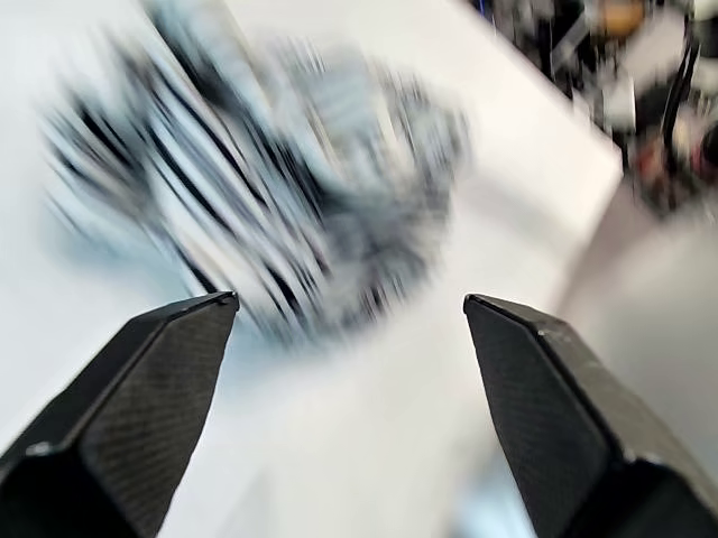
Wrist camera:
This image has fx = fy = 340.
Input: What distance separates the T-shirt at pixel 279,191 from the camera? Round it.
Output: 0.21 m
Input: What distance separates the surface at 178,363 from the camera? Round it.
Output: 0.07 m
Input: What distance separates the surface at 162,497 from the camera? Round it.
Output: 0.06 m
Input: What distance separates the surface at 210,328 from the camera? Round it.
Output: 0.09 m
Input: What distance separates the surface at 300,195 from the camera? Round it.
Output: 0.21 m
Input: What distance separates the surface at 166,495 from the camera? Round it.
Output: 0.07 m
